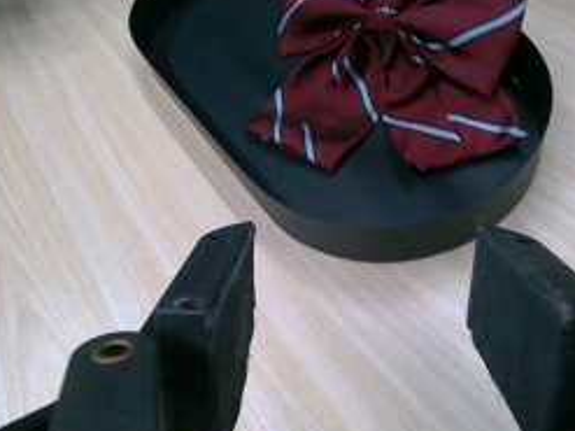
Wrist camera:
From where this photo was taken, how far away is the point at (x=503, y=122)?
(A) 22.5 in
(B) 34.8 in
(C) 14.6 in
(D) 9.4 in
(D) 9.4 in

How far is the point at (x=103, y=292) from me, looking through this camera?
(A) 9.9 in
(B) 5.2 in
(A) 9.9 in

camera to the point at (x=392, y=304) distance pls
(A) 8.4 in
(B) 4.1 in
(A) 8.4 in

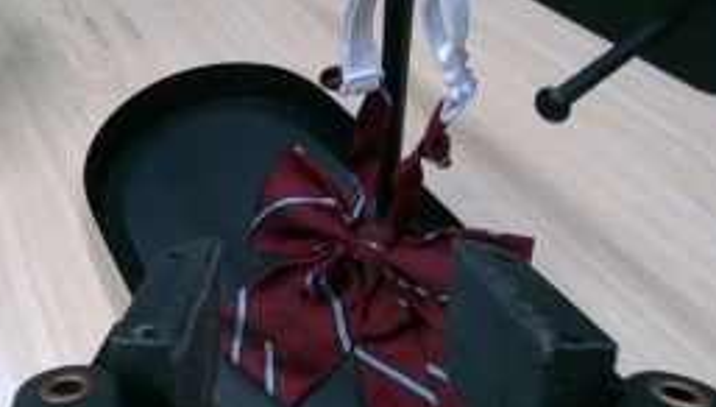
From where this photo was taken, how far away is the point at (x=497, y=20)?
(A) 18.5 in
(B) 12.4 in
(A) 18.5 in

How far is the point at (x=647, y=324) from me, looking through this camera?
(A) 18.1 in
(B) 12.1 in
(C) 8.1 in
(B) 12.1 in

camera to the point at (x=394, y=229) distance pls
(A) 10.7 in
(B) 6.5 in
(A) 10.7 in

